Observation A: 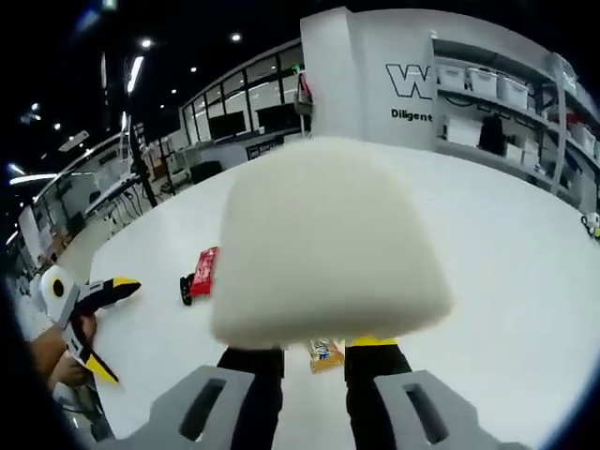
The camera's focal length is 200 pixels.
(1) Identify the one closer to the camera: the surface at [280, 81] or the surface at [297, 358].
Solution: surface at [297, 358]
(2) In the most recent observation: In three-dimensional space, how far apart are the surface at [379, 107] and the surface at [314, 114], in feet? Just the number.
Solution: 2.8
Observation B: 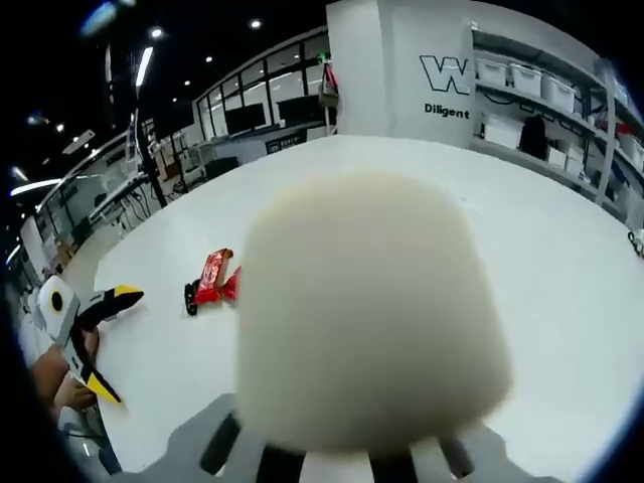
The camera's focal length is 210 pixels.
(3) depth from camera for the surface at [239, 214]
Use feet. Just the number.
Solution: 1.2
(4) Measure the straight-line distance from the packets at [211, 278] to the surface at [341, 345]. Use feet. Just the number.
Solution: 0.5
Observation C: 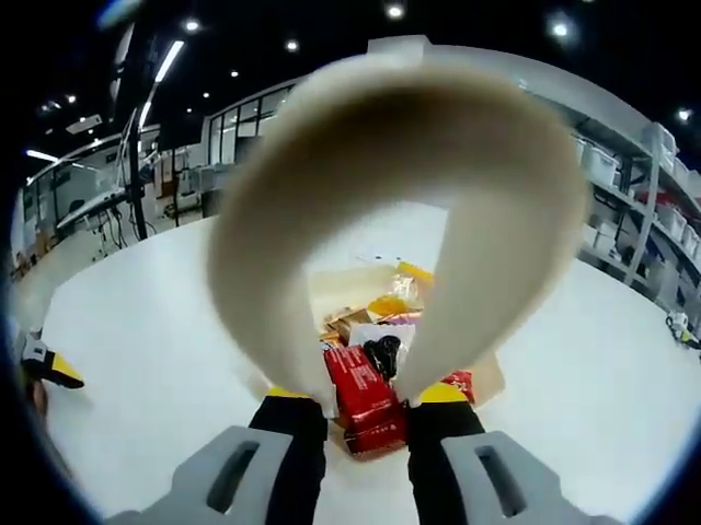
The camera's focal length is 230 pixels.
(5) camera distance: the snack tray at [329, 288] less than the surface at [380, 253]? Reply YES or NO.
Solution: YES
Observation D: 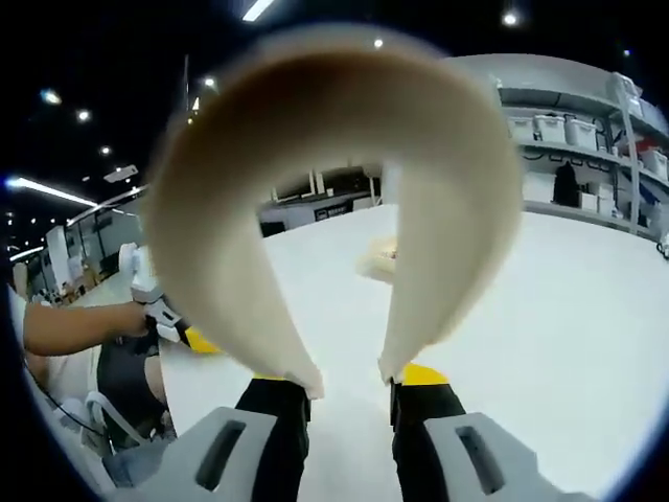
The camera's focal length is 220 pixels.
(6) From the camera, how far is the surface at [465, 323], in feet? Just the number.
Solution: 0.7
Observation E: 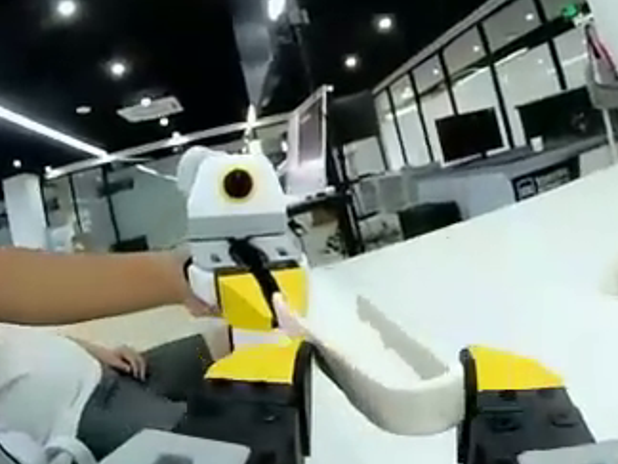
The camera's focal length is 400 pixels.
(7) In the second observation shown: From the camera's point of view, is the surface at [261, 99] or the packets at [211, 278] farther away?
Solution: surface at [261, 99]
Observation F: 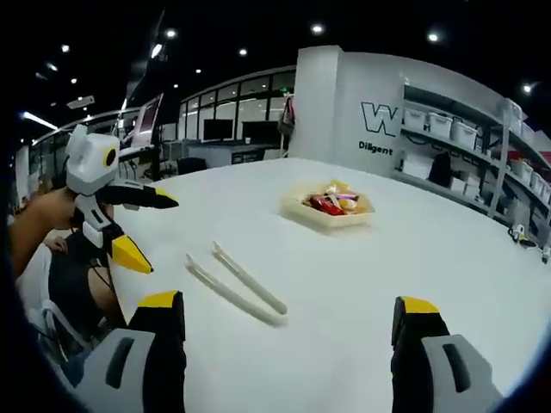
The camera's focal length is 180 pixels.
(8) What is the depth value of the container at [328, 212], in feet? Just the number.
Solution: 1.1
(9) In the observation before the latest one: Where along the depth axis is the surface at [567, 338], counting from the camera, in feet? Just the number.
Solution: 0.8
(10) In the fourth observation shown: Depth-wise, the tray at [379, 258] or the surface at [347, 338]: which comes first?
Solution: surface at [347, 338]
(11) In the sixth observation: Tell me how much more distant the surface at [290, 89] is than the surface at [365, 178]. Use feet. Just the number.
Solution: 7.2
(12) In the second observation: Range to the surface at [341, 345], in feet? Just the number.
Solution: 0.5
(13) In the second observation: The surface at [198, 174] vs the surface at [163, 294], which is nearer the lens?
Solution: surface at [163, 294]
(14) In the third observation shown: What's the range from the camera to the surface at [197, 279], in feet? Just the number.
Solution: 0.9
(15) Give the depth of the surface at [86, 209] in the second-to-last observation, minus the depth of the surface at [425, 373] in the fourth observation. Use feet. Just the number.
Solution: 16.5
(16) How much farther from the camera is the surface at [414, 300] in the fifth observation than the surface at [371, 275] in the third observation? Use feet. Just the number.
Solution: 0.6
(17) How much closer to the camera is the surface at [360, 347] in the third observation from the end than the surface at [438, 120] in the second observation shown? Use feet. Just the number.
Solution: 5.5
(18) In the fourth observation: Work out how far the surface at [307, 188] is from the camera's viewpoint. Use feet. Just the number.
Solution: 9.8
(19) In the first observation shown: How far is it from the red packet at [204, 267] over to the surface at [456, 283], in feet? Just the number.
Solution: 1.0
